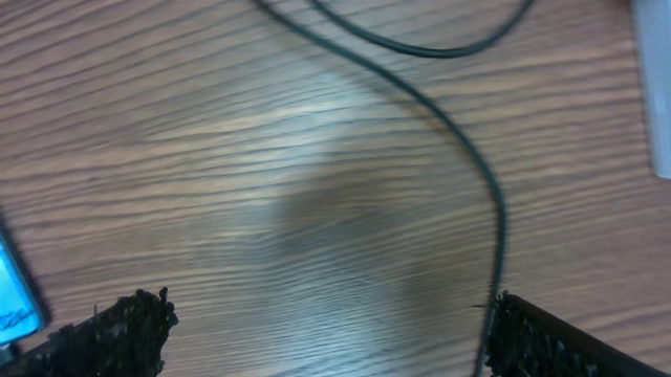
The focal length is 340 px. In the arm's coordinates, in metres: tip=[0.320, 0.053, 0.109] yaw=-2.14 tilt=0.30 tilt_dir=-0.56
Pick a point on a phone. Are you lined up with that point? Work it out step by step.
Phone: at (24, 312)
Spot straight below the gripper: (334, 219)
Error right in the image ≈ -0.199 m
Error up in the image ≈ -0.061 m
Image right, in the arm's axes = (cos(yaw), sin(yaw)) = (cos(-2.14), sin(-2.14)) = (-0.539, -0.842)
Image up, in the arm's axes = (-sin(yaw), cos(yaw)) = (0.842, -0.539)
Move = error right × image right + error up × image up = -0.199 × (-0.539, -0.842) + (-0.061) × (0.842, -0.539) = (0.056, 0.200) m
New position = tip + move = (0.320, 0.053) + (0.056, 0.200) = (0.376, 0.253) m
Distance to move = √(0.056² + 0.200²) = 0.208 m
Lined up (within 0.02 m)? 0.208 ≥ 0.02, so no
